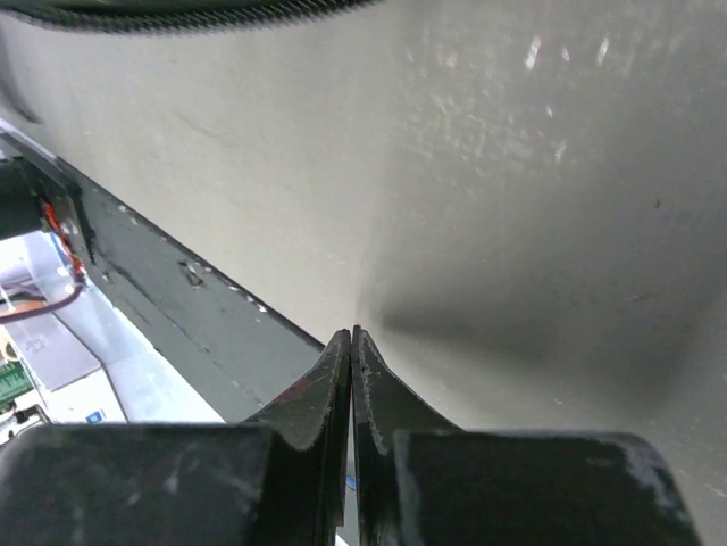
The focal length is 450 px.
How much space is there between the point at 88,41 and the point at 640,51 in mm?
258

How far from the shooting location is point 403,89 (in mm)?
109

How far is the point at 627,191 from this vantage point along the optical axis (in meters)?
0.083

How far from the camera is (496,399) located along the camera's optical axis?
4.97 inches

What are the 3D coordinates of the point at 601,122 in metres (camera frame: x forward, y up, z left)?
(0.082, 0.029, -0.044)

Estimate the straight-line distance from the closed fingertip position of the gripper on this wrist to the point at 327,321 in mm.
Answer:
25

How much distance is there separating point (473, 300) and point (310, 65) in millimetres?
81

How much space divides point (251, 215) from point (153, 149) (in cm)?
8.3

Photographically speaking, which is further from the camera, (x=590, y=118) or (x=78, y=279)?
(x=78, y=279)

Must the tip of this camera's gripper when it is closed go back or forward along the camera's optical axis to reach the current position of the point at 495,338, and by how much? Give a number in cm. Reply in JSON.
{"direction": "back", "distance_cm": 3.1}

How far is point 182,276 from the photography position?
10.12 inches

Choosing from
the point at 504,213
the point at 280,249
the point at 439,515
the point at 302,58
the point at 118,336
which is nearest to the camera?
the point at 439,515

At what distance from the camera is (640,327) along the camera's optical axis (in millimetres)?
91

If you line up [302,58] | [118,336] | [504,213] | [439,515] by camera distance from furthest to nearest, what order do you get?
[118,336] > [302,58] > [504,213] > [439,515]

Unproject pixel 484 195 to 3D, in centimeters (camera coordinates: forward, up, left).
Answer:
(10.4, 1.9, -2.8)

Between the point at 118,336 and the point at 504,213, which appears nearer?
the point at 504,213

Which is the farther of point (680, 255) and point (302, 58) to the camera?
point (302, 58)

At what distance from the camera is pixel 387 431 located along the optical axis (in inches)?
2.76

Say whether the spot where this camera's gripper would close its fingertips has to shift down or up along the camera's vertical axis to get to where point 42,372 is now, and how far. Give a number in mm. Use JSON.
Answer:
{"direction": "down", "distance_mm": 96}

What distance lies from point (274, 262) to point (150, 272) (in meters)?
0.151

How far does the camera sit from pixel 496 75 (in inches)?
3.61

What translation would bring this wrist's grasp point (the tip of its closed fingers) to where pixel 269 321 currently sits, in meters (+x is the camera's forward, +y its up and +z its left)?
(0.053, 0.000, 0.039)

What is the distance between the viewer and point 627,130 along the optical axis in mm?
79

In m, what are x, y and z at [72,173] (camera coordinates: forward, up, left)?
(0.341, 0.080, 0.226)

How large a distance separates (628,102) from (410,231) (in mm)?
61

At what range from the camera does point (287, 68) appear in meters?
0.134

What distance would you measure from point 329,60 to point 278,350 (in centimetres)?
12.9
